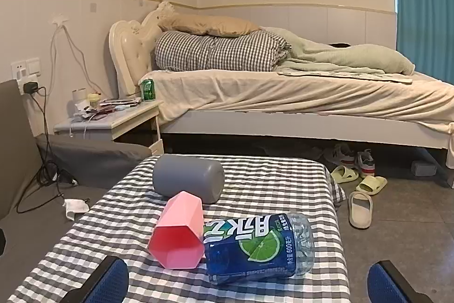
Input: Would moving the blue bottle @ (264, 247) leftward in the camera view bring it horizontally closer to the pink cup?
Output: Yes.
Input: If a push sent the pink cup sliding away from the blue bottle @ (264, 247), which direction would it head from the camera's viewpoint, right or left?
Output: Left.
